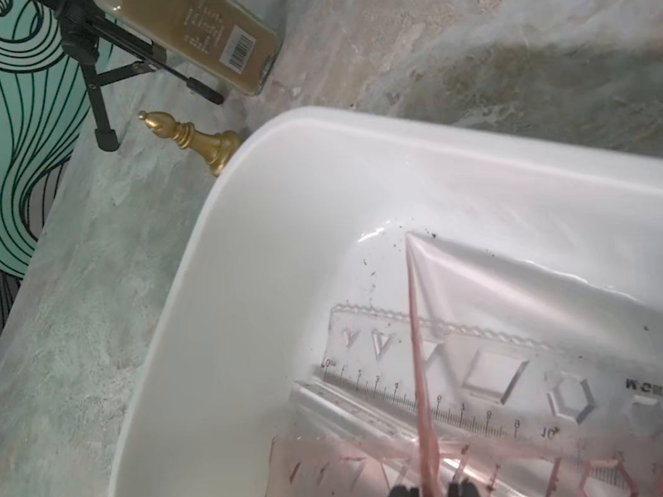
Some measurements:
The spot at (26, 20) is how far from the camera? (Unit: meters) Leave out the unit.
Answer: 0.57
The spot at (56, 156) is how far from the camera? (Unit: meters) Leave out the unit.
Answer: 0.62
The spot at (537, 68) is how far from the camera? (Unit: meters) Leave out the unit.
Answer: 0.15
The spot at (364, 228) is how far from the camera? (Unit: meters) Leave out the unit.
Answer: 0.19
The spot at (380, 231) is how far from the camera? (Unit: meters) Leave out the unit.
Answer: 0.18
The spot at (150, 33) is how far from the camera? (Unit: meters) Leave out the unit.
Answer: 0.26
